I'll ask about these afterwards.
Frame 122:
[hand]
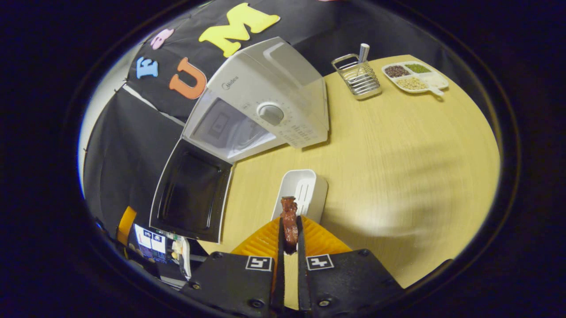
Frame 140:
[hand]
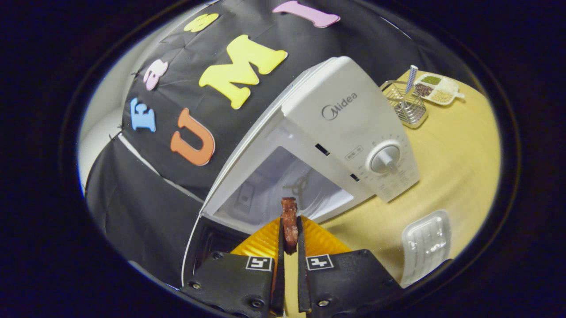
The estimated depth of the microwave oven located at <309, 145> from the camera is 0.154 meters.
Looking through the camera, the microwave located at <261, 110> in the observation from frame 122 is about 0.205 meters away.
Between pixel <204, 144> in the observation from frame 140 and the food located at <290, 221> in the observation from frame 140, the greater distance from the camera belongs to pixel <204, 144> in the observation from frame 140.
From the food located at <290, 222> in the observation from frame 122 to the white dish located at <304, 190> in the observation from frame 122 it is 0.142 meters.
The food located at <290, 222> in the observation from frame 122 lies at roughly 0.118 meters from the camera.
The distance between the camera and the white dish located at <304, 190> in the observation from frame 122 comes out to 0.255 meters.
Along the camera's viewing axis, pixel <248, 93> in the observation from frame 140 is 0.533 meters out.
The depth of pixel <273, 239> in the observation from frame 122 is 0.095 meters.
